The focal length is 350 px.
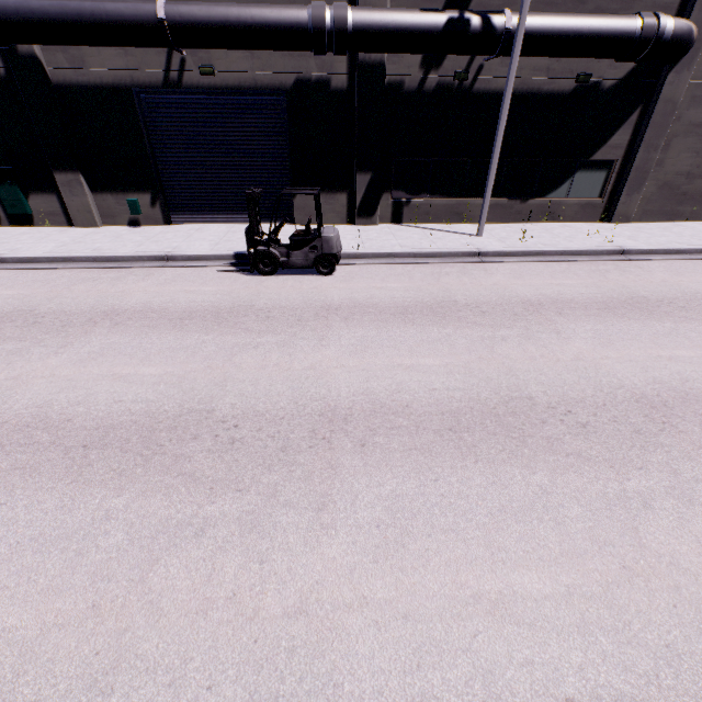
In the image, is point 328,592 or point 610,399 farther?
point 610,399

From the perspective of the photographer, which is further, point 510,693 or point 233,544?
point 233,544

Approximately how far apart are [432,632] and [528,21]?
15.1 m

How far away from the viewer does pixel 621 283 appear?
9914 mm

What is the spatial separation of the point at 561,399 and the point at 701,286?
8046 millimetres

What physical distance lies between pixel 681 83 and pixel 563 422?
15.7m

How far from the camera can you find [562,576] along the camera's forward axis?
3377mm

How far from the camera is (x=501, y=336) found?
732 cm

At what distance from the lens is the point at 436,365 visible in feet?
20.9

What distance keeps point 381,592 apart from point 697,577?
3.06 m

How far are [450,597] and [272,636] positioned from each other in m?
1.60

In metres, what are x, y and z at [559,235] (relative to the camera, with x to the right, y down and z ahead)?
(7.98, -4.42, 13.40)

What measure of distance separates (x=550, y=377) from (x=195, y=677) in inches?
241

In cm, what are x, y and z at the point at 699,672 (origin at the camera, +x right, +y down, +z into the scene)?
(276, 255, 278)

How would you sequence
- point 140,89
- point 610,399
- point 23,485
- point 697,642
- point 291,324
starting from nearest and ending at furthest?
1. point 697,642
2. point 23,485
3. point 610,399
4. point 291,324
5. point 140,89

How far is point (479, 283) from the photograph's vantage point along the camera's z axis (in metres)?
9.82

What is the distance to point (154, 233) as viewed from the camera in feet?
43.2

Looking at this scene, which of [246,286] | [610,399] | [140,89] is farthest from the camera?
[140,89]

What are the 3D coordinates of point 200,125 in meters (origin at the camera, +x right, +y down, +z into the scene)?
(-5.45, -8.14, 12.68)

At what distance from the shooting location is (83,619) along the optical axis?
3051 millimetres

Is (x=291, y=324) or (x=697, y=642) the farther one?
(x=291, y=324)

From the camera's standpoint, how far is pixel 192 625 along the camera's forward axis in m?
3.02

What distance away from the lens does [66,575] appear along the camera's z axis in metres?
3.35
